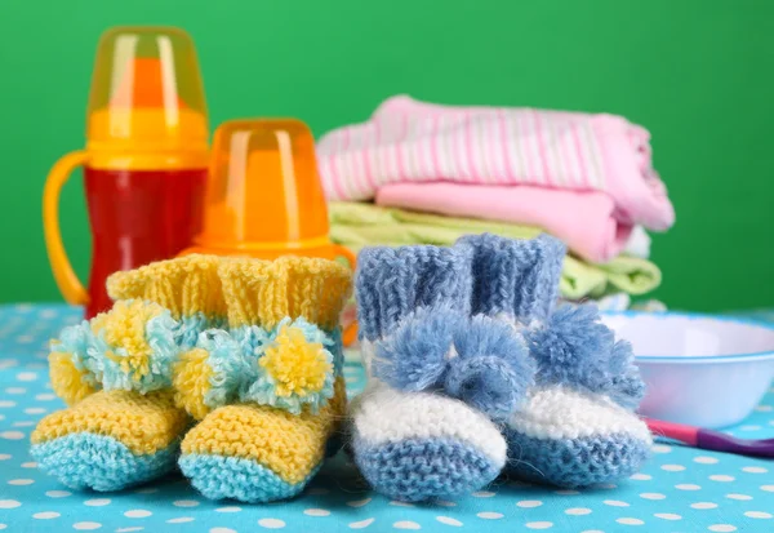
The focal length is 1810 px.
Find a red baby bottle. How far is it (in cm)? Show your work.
Position in the image: (136, 159)
Opposite edges: (94, 314), (167, 27)
Span in the image = sqrt((167 - 94)^2 + (314 - 27)^2) = 296 px
True span ≈ 17.2 cm
Depth = focal length * true span / span in the image = 1810 * 17.2 / 296 = 105.2 cm
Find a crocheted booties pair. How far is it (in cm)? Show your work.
Position in the image: (203, 377)
Opposite edges: (32, 436), (339, 333)
Span in the image = sqrt((339 - 32)^2 + (436 - 333)^2) = 324 px
True span ≈ 13.8 cm
Depth = focal length * true span / span in the image = 1810 * 13.8 / 324 = 77.1 cm
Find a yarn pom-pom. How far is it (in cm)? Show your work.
Position in the image: (585, 355)
Opposite edges: (538, 327), (641, 392)
Span in the image = sqrt((641 - 538)^2 + (392 - 327)^2) = 122 px
True span ≈ 5.3 cm
Depth = focal length * true span / span in the image = 1810 * 5.3 / 122 = 78.6 cm
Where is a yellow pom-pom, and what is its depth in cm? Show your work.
Position in the image: (192, 382)
Opposite edges: (192, 416), (194, 349)
Span in the image = sqrt((194 - 192)^2 + (416 - 349)^2) = 67 px
True span ≈ 2.9 cm
Depth = focal length * true span / span in the image = 1810 * 2.9 / 67 = 78.3 cm
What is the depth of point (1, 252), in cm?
154.0
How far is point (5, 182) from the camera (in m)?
1.519
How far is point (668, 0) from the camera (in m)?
1.500
